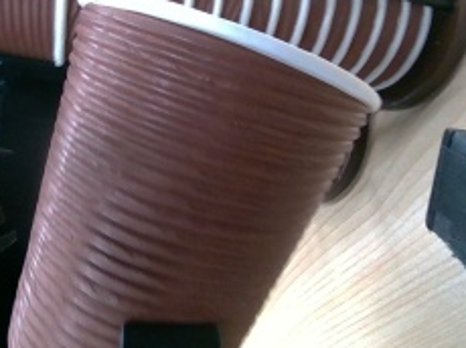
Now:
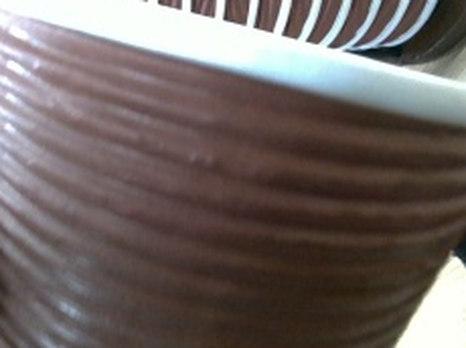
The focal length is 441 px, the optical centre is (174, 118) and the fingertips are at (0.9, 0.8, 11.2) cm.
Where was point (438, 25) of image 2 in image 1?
[416, 77]
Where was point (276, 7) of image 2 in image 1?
[288, 37]
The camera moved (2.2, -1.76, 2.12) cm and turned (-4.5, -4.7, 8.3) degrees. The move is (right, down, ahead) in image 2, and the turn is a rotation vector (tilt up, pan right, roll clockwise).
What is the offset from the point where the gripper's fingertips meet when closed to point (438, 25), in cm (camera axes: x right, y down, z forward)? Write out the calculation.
Same point in image 1: (416, 77)
Lens distortion: small
Corrected for the turn = (416, 77) rotated by (4.5, 4.7, -8.3) degrees = (457, -1)
Parallax in y = -1 - 25 = -26 px
Pixels from centre = -1 - 118 = -119 px
Depth = (focal length * move down - pixels from centre * move ahead) / parallax = (441 * (-1.76) - (-119) * 2.12) / (-26) = (-776.16 - (-252.28)) / (-26) = -523.88 / (-26) = 20.1 cm
Right of the camera = (x - centre x) * depth / focal length = (438 - 174) * 20.1 / 441 = 12.0 cm
Down from the camera = (y - centre y) * depth / focal length = (25 - 118) * 20.1 / 441 = -4.2 cm
From the fingertips = (right, down, depth) - fingertips = (12.0, -4.2, 20.1) - (0.9, 0.8, 11.2) = (11.1, -5.0, 8.9) cm
Is that point where the fingertips would close? no
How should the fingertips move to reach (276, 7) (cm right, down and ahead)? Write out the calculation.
Same point in image 1: (288, 37)
Lens distortion: small
Corrected for the turn = (288, 37) rotated by (4.5, 4.7, -8.3) degrees = (314, -21)
Parallax in x = 314 - 276 = 38 px
Pixels from centre = 314 - 174 = 140 px
Depth = (focal length * move right - pixels from centre * move ahead) / parallax = (441 * 2.2 - 140 * 2.12) / 38 = (970.2 - 296.8) / 38 = 673.4 / 38 = 17.7 cm
Right of the camera = (x - centre x) * depth / focal length = (276 - 174) * 17.7 / 441 = 4.1 cm
Down from the camera = (y - centre y) * depth / focal length = (7 - 118) * 17.7 / 441 = -4.5 cm
From the fingertips = (right, down, depth) - fingertips = (4.1, -4.5, 17.7) - (0.9, 0.8, 11.2) = (3.2, -5.3, 6.5) cm
Is that point where the fingertips would close? no
